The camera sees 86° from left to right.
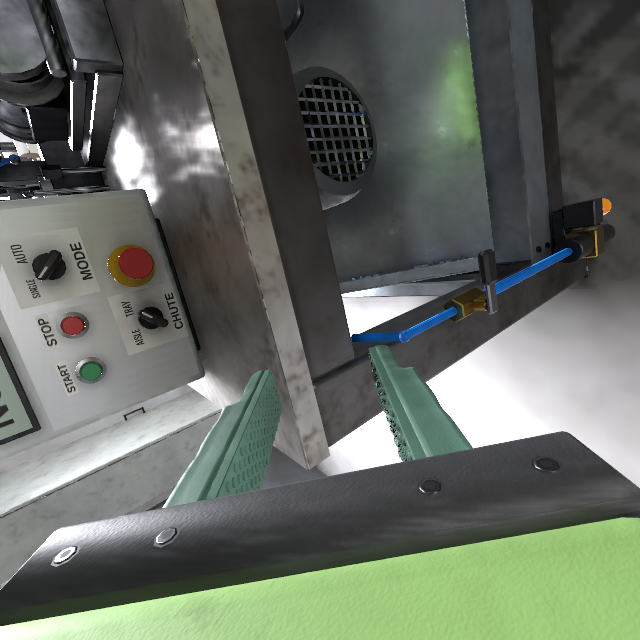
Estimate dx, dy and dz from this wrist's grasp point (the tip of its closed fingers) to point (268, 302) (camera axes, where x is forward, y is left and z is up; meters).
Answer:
(0.126, 0.049, 0.047)

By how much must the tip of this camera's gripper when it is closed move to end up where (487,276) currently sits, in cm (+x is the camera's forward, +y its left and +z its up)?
(20.2, -18.6, 8.1)

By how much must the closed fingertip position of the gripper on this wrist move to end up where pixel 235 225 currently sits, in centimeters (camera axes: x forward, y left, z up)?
(11.8, 7.7, 11.5)

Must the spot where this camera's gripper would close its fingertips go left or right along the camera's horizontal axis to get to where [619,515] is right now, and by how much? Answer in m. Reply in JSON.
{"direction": "right", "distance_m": 0.042}

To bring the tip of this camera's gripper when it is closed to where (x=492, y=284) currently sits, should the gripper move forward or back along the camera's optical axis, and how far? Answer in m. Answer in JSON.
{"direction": "forward", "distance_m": 0.211}

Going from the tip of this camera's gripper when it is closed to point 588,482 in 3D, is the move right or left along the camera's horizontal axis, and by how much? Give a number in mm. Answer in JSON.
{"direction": "right", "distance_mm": 41}

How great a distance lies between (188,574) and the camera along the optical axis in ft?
0.183

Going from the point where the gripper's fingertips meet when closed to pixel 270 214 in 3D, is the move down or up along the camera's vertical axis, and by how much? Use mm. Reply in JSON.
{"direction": "up", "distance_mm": 129}

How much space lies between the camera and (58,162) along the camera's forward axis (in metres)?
0.687

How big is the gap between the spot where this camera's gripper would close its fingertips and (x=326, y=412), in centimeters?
19.1

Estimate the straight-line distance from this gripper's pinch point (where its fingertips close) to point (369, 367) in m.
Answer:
0.222

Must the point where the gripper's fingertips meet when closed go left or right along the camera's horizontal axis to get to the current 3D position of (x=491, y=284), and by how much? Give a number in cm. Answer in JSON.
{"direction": "right", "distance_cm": 19.4}

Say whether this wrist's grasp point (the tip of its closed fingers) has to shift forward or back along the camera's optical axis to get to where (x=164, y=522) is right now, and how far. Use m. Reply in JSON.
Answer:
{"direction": "back", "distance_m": 0.114}

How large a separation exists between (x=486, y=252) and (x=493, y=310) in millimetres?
68

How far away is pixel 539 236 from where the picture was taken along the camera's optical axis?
652 mm

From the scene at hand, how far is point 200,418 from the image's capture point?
2.218 meters

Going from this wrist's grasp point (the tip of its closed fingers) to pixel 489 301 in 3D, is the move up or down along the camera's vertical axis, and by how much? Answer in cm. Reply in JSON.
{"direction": "up", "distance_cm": 5.3}

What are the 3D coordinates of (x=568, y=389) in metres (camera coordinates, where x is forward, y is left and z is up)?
(0.916, -0.665, -0.186)

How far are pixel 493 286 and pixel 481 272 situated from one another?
2.4cm

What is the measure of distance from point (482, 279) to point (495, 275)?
0.016 meters
